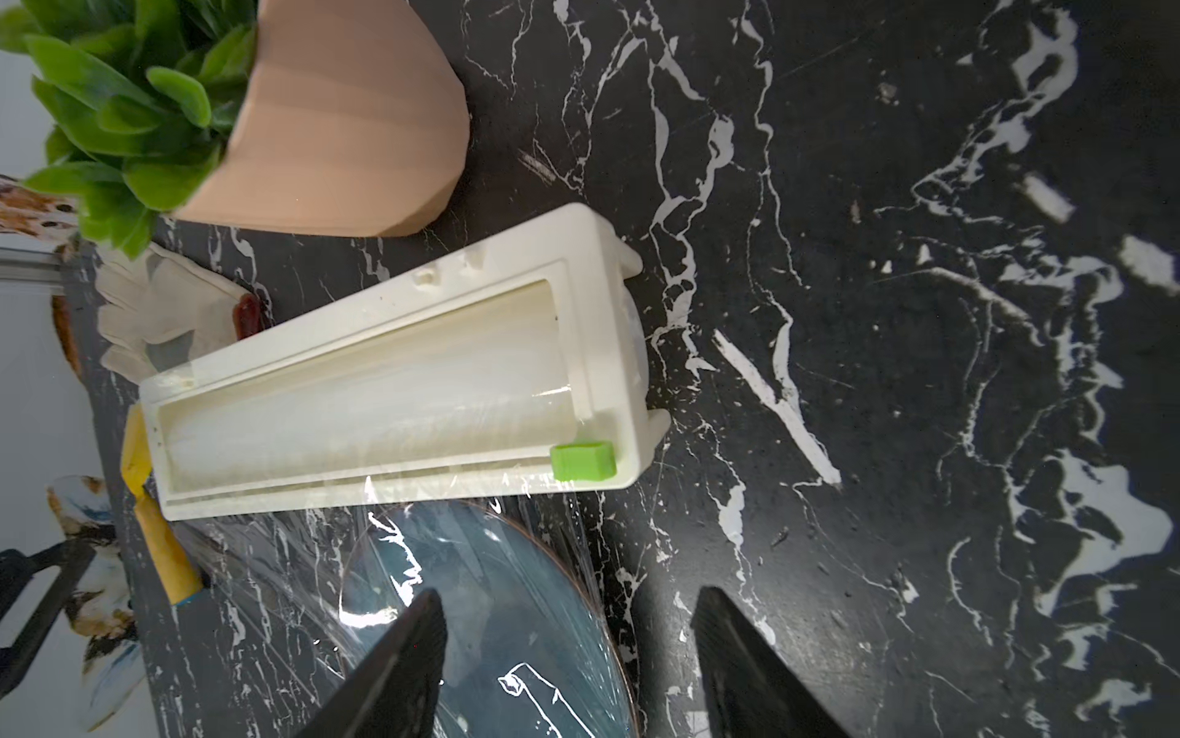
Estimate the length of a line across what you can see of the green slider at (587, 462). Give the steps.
True span: about 2.2 cm
Endpoints: (551, 465), (615, 460)
Span in the image = sqrt((615 - 551)^2 + (465 - 460)^2) = 64 px
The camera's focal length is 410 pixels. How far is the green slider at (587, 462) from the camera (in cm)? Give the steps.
Depth = focal length * true span / span in the image = 410 * 2.2 / 64 = 14.1 cm
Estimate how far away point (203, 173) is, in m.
0.141
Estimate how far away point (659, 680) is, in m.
0.224
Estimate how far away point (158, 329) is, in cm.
39.9
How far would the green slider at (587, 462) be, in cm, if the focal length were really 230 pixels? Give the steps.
Depth = focal length * true span / span in the image = 230 * 2.2 / 64 = 7.9 cm
